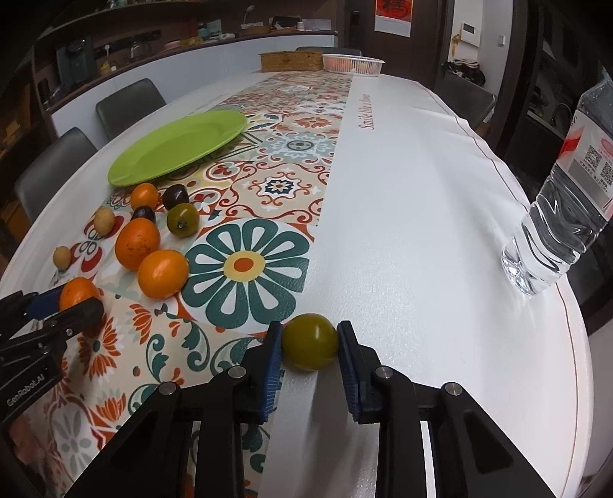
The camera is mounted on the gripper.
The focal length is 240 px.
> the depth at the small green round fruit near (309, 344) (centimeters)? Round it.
Approximately 10 cm
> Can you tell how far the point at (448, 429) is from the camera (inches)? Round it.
Approximately 2 in
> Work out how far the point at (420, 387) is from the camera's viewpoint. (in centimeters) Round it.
Approximately 7 cm
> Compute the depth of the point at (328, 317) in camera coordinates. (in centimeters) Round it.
Approximately 14 cm
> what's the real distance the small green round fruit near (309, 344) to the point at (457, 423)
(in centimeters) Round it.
Approximately 7 cm
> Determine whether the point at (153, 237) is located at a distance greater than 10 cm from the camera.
Yes
